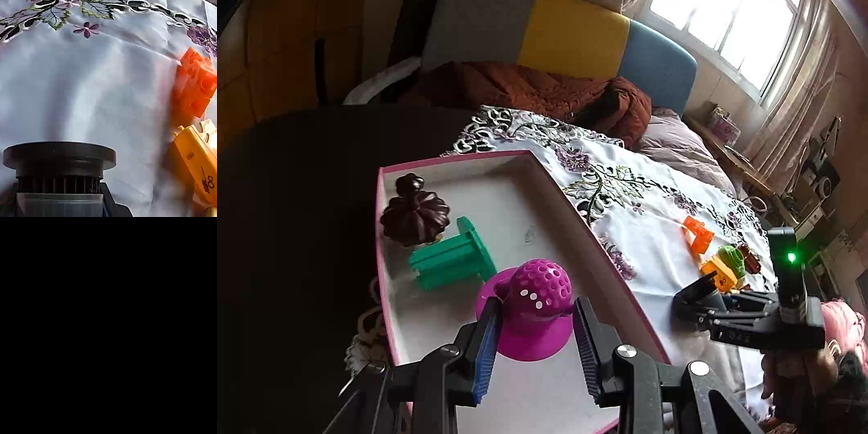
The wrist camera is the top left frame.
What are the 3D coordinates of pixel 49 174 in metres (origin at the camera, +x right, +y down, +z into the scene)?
(-0.024, 0.027, 0.077)

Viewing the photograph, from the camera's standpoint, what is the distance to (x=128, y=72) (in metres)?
0.17

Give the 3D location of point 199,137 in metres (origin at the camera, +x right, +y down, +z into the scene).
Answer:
(0.061, 0.017, 0.124)

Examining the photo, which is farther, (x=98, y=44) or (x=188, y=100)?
(x=98, y=44)

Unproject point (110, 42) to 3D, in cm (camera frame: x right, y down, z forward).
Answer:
(0.5, -6.4, 18.9)

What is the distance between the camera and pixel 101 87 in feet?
0.52

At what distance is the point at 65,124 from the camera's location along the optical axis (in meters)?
0.14

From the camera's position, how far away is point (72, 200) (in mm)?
73

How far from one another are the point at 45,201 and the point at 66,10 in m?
0.21

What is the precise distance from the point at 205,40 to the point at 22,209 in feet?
0.83

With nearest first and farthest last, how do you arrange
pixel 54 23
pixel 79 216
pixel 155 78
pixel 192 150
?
pixel 79 216 < pixel 192 150 < pixel 155 78 < pixel 54 23

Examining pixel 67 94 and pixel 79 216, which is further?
pixel 67 94

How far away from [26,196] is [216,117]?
0.16 m

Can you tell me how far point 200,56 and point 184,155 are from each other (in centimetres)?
8.3

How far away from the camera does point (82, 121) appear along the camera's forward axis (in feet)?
0.46

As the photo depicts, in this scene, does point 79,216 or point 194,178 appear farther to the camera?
point 194,178

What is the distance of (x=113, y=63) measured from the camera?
175 millimetres

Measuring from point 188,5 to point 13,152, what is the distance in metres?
0.31

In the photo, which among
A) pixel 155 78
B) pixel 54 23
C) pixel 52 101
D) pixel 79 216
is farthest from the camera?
pixel 54 23

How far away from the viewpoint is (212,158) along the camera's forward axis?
115mm

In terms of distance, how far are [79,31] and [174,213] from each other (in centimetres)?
18.0

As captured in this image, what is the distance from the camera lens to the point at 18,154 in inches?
2.96

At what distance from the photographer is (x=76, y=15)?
208 millimetres
